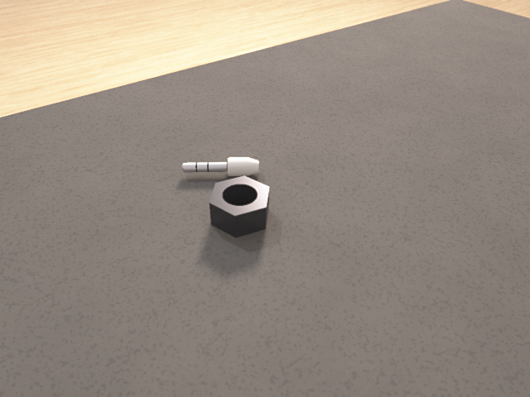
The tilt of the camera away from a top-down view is 51 deg.
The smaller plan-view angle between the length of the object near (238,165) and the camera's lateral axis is 3 deg.
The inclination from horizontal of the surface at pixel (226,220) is 90 deg.
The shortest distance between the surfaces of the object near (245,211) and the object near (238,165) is 2 cm.
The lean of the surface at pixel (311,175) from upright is 90 deg.
